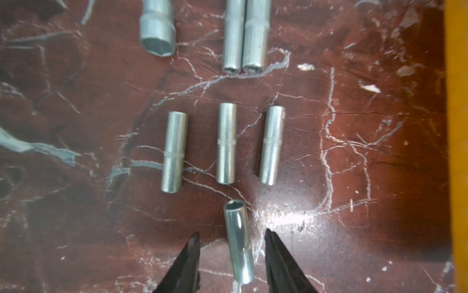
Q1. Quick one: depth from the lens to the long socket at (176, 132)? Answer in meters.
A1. Roughly 0.096 m.

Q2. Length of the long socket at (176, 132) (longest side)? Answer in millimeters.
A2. About 45 mm, I think.

